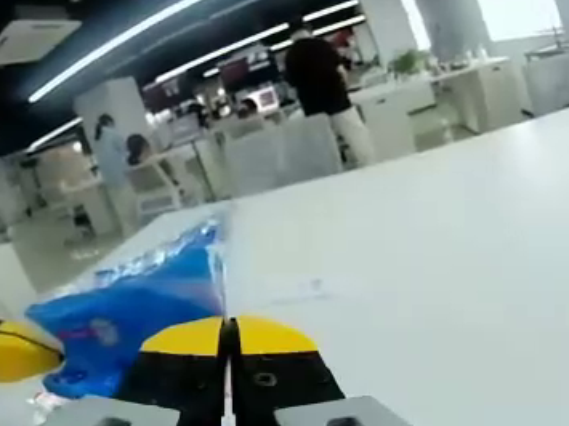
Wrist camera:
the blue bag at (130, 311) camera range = 0.14 metres
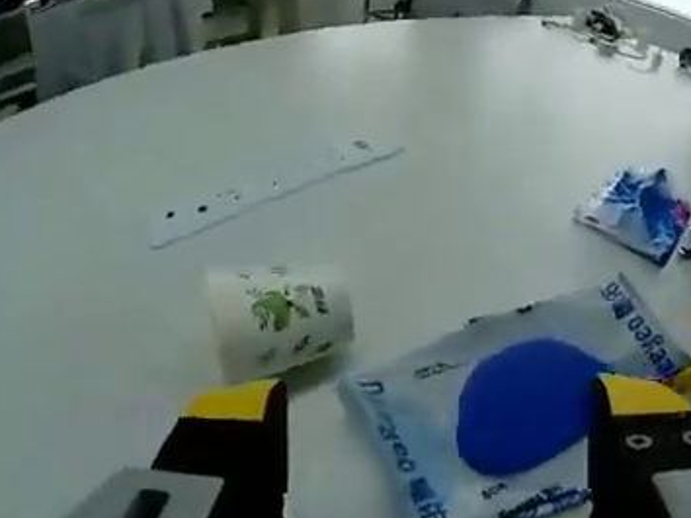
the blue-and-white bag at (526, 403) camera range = 0.21 metres
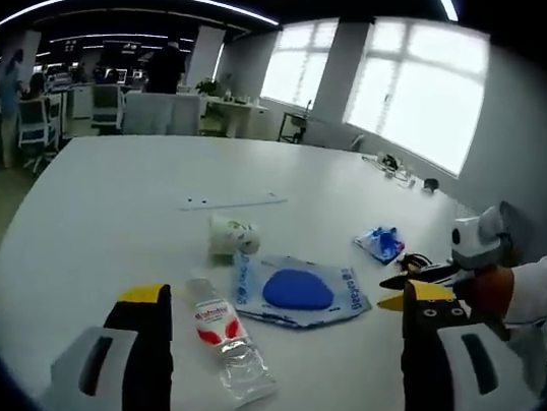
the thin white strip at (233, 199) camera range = 0.53 metres
